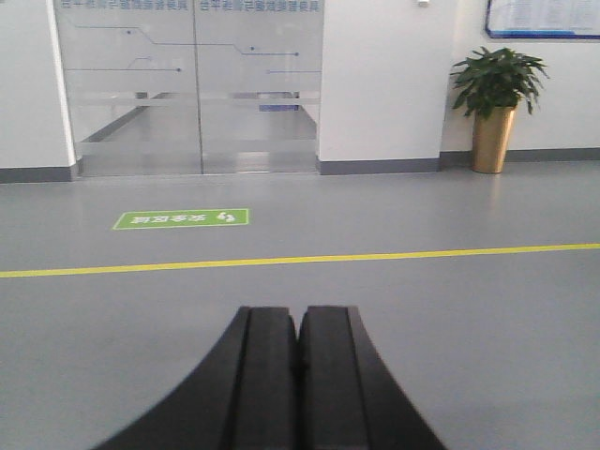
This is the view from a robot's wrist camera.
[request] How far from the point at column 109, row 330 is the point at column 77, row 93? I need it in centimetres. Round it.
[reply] roughly 221 centimetres
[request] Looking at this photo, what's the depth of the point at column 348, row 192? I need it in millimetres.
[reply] roughly 3138 millimetres
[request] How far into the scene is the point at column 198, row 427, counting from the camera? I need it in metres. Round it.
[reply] roughly 0.09 metres
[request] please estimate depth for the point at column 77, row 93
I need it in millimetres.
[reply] roughly 3266 millimetres
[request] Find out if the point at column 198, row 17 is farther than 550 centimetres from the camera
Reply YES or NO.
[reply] NO
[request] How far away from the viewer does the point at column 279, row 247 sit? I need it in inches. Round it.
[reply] roughly 92 inches
